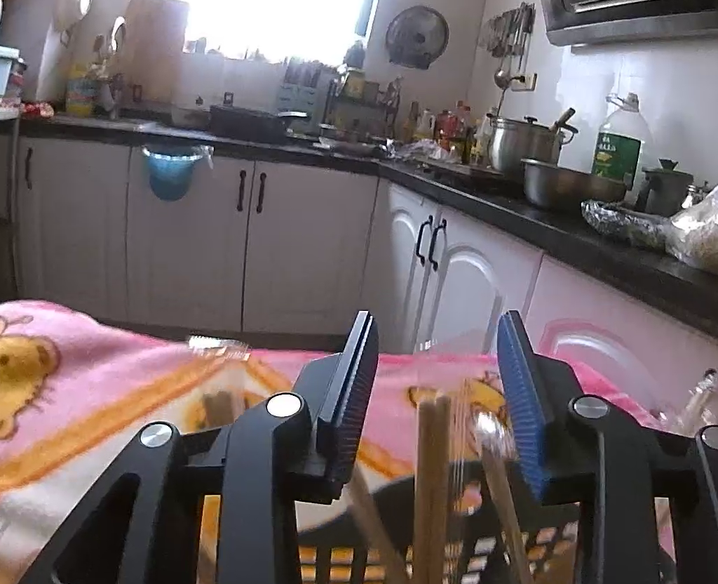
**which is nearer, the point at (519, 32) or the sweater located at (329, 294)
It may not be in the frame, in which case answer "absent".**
absent

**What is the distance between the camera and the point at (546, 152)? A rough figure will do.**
1.1 m.

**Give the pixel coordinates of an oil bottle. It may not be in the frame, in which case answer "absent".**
(618, 146)

